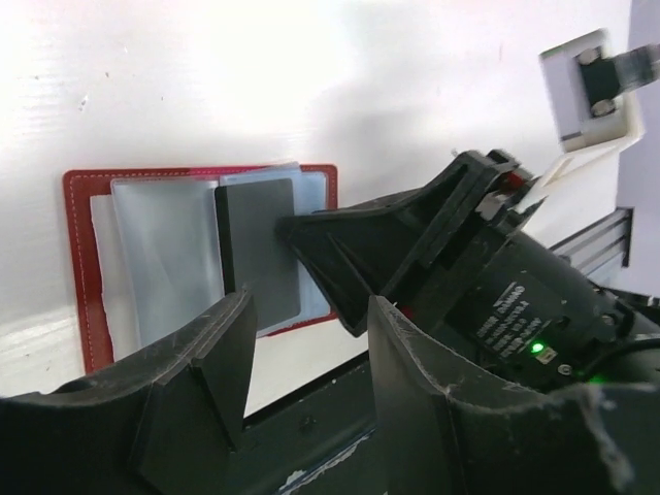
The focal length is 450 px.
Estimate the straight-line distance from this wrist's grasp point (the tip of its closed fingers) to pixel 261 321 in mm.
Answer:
122

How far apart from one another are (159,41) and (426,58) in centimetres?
20.1

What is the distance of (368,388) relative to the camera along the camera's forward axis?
13.83 inches

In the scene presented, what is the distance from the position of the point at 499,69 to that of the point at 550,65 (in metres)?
0.259

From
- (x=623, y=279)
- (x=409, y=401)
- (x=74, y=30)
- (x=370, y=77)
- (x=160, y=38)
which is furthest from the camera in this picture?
(x=623, y=279)

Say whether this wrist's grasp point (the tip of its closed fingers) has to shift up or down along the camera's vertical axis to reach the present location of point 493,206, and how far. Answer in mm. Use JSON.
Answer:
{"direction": "up", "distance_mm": 34}

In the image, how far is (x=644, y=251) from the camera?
0.656 meters

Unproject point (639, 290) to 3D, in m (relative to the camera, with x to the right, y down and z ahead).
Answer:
(0.468, 0.065, 0.675)

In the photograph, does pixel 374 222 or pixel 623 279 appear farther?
pixel 623 279

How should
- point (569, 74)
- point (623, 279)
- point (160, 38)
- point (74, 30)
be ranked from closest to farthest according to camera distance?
1. point (569, 74)
2. point (74, 30)
3. point (160, 38)
4. point (623, 279)

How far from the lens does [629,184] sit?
2.099 feet

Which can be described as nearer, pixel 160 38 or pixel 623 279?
pixel 160 38

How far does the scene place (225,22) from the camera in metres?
0.232

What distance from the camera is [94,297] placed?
211mm

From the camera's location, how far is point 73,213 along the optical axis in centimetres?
20.0

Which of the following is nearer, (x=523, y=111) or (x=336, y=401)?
(x=336, y=401)

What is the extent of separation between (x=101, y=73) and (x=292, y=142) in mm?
108

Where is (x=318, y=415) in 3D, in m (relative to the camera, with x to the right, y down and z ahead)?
(-0.009, 0.121, 0.320)

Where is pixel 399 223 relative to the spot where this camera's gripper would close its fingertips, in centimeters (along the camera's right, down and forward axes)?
(4.0, -3.0, 6.2)

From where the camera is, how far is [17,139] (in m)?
0.183

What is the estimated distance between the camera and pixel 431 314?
0.642 feet

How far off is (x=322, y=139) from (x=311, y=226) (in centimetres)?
7.4

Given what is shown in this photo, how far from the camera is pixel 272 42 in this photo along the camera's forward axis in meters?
0.251

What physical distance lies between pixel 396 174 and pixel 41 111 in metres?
0.226

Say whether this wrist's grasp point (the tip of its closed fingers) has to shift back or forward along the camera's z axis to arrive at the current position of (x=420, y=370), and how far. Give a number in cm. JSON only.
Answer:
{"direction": "back", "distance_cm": 6.7}

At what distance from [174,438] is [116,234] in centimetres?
16.5

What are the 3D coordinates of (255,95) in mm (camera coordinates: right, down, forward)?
(-42, -85, 249)
